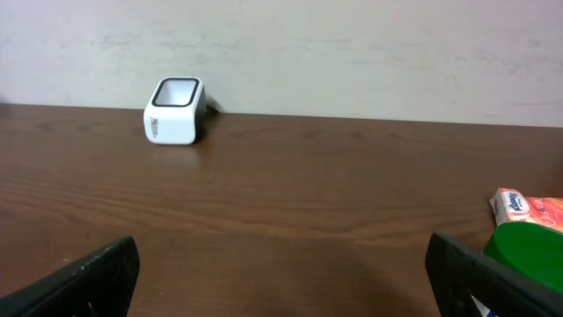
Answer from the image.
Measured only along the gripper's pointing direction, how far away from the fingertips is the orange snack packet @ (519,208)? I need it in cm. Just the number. 19.7
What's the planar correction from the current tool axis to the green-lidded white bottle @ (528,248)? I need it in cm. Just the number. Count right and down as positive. 18.3, 7.6
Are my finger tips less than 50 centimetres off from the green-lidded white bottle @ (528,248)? yes
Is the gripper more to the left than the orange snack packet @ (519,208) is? yes
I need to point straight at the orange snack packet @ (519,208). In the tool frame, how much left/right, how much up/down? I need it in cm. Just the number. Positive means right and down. 27.1, 11.4
